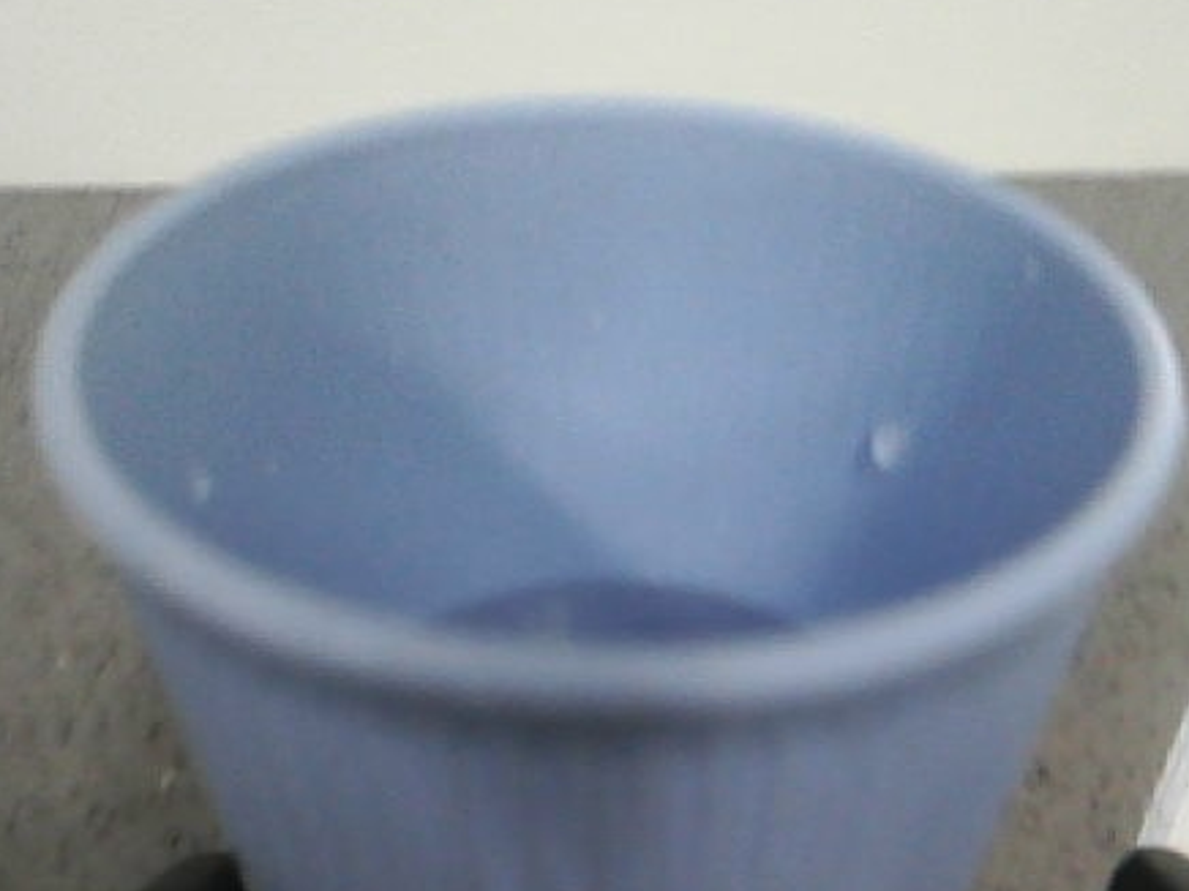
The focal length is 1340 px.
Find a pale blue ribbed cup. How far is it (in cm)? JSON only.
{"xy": [612, 497], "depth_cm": 15.1}
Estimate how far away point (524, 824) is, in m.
0.081
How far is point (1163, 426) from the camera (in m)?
0.094
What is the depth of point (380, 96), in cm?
35.4
